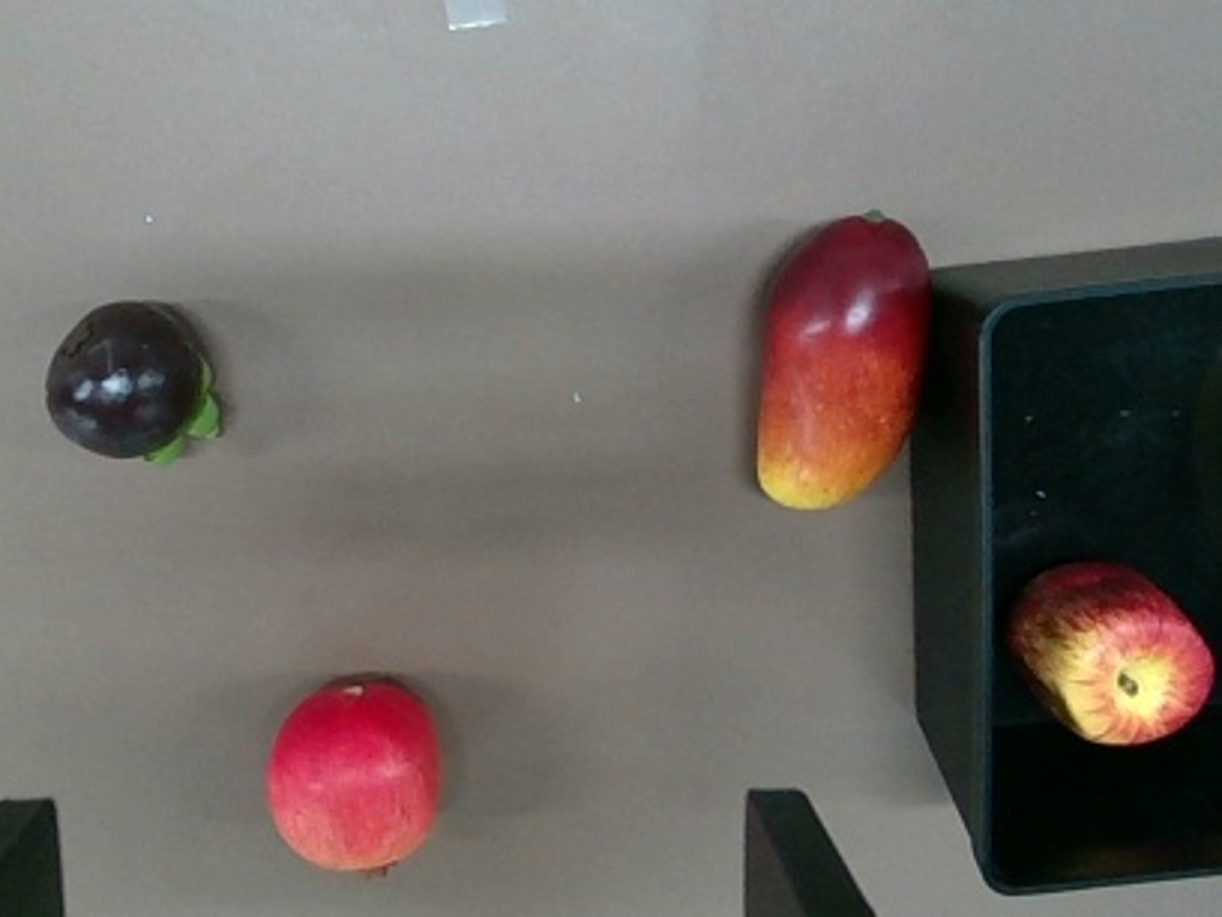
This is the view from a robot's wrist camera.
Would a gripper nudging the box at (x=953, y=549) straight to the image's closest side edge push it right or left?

right

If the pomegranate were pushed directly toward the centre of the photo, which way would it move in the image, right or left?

right

